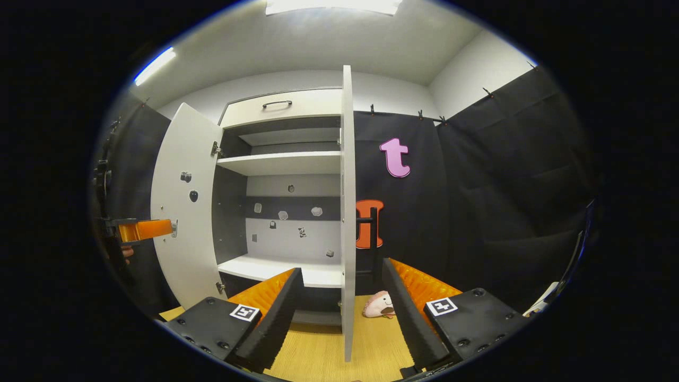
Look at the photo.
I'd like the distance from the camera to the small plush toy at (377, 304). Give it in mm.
About 695 millimeters.

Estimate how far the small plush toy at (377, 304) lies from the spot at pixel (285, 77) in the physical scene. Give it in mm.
I get 2626 millimeters.

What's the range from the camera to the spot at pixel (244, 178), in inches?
It's 30.3 inches away.

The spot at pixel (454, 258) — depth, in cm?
About 83.2 centimeters from the camera.

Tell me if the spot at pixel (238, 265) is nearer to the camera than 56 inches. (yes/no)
Yes

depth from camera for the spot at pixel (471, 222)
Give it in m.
Roughly 0.767 meters from the viewpoint.

